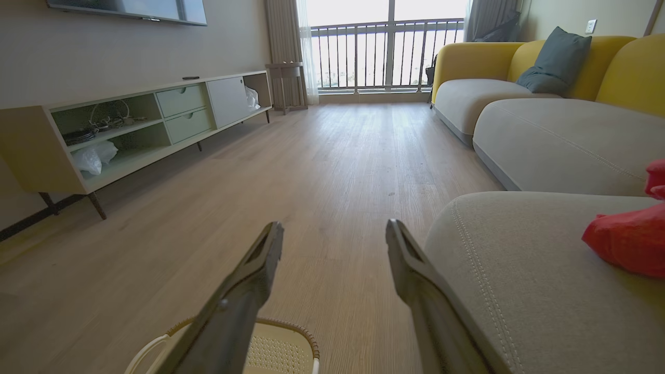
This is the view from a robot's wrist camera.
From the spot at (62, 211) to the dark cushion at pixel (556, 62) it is 2.71 m.
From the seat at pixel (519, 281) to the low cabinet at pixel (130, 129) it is 1.54 m.
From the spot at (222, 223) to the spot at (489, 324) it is 1.01 m.
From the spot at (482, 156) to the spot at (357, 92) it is 2.44 m.
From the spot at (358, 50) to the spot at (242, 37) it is 1.50 m.
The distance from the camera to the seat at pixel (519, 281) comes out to 0.28 m.
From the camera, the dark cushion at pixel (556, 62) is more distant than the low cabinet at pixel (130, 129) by 0.19 m.
